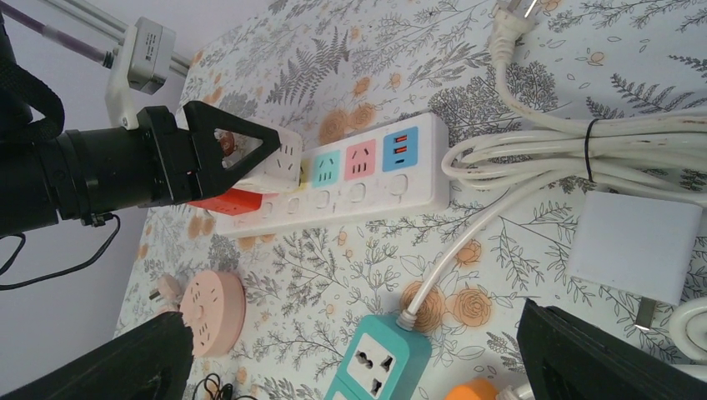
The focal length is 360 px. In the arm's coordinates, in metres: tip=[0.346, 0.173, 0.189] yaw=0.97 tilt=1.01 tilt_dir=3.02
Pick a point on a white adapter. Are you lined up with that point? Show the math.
White adapter: at (637, 231)
Spot straight below the gripper: (535, 345)
Error right in the picture: about 0.067 m
Error up in the picture: about 0.053 m
Picture right, in the arm's axes = (cos(yaw), sin(yaw)) = (cos(0.97), sin(0.97)) = (0.565, 0.825)
Picture up, in the arm's axes = (-sin(yaw), cos(yaw)) = (-0.825, 0.565)
Move = error right * picture right + error up * picture up = 0.067 * (0.565, 0.825) + 0.053 * (-0.825, 0.565) = (-0.006, 0.085) m
Target = tip + move = (0.346, 0.173) + (-0.006, 0.085) = (0.340, 0.258) m
Length of the move = sqrt((-0.006)^2 + 0.085^2) = 0.085 m
Lined up (within 0.02 m)? 0.085 >= 0.02, so no
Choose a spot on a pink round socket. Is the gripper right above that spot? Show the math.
Pink round socket: at (212, 307)
Spot straight below the gripper: (535, 345)
Error right in the picture: about -0.331 m
Error up in the picture: about 0.044 m
Picture right, in the arm's axes = (cos(yaw), sin(yaw)) = (cos(0.97), sin(0.97)) = (0.565, 0.825)
Picture up, in the arm's axes = (-sin(yaw), cos(yaw)) = (-0.825, 0.565)
Move = error right * picture right + error up * picture up = -0.331 * (0.565, 0.825) + 0.044 * (-0.825, 0.565) = (-0.223, -0.248) m
Target = tip + move = (0.346, 0.173) + (-0.223, -0.248) = (0.123, -0.075) m
Length of the move = sqrt((-0.223)^2 + (-0.248)^2) = 0.334 m
Lined up (within 0.02 m)? 0.334 >= 0.02, so no
